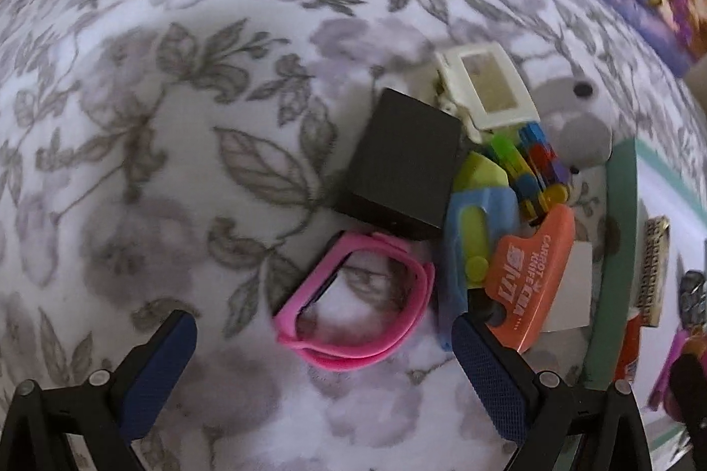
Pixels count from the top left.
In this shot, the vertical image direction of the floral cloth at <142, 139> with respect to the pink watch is up.
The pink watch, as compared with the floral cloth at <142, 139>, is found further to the right in the image.
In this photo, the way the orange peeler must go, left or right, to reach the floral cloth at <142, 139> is left.
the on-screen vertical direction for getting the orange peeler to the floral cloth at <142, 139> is up
